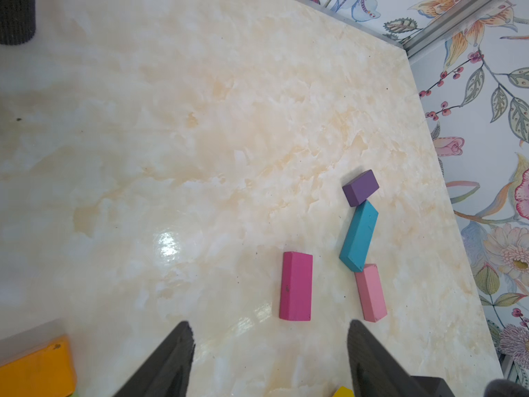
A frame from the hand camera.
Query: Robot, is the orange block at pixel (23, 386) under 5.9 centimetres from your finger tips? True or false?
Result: False.
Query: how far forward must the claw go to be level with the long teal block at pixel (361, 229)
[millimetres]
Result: Around 191 millimetres.
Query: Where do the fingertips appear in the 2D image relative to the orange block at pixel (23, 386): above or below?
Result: The fingertips appear above the orange block at pixel (23, 386) in the 2D image.
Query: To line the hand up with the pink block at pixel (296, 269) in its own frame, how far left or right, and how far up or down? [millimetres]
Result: You'd move 25 millimetres right and 72 millimetres down.
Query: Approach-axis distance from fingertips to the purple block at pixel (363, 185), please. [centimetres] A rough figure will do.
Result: Around 24 centimetres.
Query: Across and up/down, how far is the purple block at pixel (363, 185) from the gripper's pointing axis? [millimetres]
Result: It's 127 millimetres right and 37 millimetres down.
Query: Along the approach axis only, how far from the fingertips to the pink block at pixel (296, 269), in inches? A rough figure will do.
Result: Around 5 inches.
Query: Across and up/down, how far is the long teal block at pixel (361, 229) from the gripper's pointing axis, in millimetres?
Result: Move 116 millimetres right and 75 millimetres down.
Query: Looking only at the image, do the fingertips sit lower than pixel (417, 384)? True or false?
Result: False.
